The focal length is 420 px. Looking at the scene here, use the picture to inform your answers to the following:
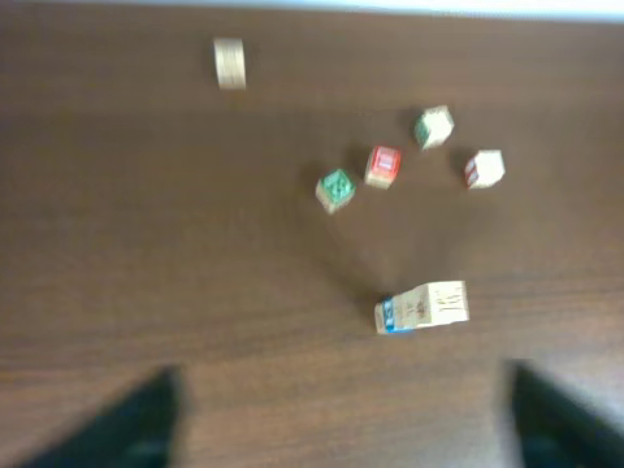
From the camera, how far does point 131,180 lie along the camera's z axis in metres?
0.46

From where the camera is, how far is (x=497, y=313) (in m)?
0.47

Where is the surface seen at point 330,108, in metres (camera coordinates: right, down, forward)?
(0.024, -0.152, 0.511)

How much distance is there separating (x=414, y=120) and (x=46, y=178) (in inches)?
16.29

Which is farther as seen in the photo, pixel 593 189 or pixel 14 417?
pixel 593 189

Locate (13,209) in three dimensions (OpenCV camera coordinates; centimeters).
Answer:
(-29.3, -2.4, 44.0)

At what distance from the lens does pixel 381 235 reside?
0.48 metres

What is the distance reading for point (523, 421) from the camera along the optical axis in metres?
0.08

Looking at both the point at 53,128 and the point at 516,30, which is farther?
the point at 516,30

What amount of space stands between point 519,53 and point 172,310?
1.838ft

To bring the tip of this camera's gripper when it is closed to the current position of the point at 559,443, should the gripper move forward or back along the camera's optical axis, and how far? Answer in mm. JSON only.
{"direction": "back", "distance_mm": 26}

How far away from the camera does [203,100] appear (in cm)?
49.3

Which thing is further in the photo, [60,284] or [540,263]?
[540,263]

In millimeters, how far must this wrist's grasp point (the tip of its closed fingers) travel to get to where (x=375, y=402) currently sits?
372

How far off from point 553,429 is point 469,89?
551mm

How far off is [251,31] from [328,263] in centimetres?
30.0

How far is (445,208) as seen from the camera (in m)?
0.50

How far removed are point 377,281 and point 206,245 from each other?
18.8 cm

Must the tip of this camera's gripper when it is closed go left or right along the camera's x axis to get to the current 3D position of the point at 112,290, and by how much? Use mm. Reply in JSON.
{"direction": "left", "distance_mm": 202}

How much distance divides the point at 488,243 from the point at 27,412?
0.50 meters

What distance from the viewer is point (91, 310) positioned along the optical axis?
1.396 ft

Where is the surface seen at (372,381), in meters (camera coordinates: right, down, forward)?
(0.064, 0.155, 0.438)

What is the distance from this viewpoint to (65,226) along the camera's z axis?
44.2cm

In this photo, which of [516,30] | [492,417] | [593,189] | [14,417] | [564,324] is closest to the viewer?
[14,417]

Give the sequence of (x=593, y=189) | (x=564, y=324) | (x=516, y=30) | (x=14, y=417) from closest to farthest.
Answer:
1. (x=14, y=417)
2. (x=564, y=324)
3. (x=593, y=189)
4. (x=516, y=30)

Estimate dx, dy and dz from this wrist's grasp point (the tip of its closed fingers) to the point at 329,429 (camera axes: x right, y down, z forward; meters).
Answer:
(0.011, 0.163, 0.328)

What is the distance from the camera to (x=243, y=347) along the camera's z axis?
1.420 ft
